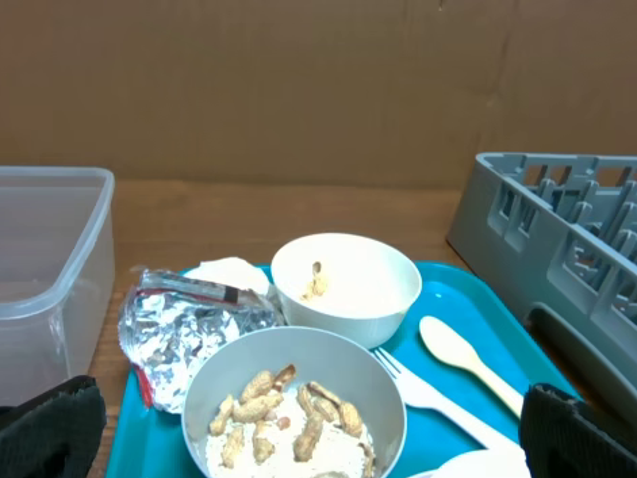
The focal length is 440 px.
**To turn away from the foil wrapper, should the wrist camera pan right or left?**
right

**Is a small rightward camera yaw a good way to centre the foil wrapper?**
no

